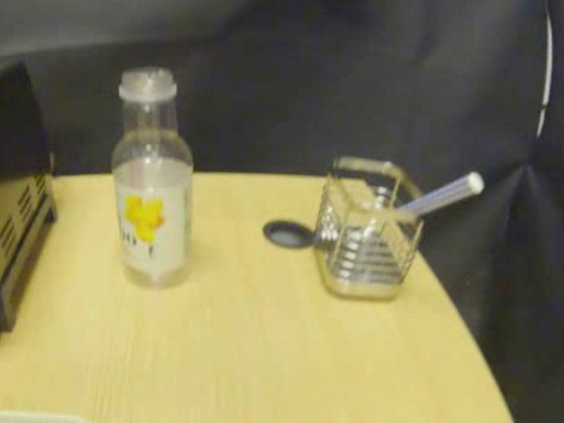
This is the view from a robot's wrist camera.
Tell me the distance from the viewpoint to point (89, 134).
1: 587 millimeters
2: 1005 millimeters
1
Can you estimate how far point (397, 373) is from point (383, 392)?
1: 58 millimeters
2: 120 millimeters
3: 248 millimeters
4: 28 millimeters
4
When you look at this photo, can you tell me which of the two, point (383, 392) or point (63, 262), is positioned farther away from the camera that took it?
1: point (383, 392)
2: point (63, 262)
2
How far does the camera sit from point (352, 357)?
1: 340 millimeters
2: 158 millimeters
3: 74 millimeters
1
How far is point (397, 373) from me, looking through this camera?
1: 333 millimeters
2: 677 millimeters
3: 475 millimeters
1
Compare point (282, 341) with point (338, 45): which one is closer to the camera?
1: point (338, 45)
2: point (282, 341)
2
